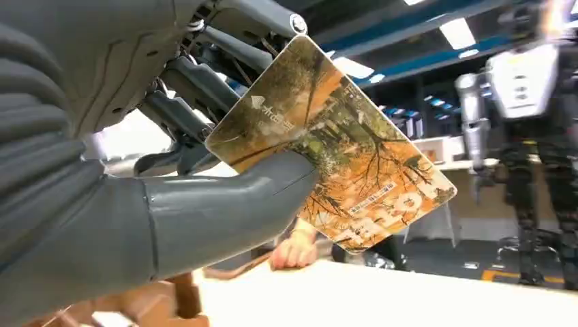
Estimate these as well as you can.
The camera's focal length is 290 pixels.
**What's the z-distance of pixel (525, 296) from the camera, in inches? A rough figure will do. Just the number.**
14

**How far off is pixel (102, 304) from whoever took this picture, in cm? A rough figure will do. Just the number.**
26

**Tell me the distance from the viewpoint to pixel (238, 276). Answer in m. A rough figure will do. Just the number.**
0.52

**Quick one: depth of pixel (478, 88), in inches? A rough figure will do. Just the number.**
63

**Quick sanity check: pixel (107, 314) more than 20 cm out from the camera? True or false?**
True.

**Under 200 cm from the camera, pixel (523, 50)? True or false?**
True.

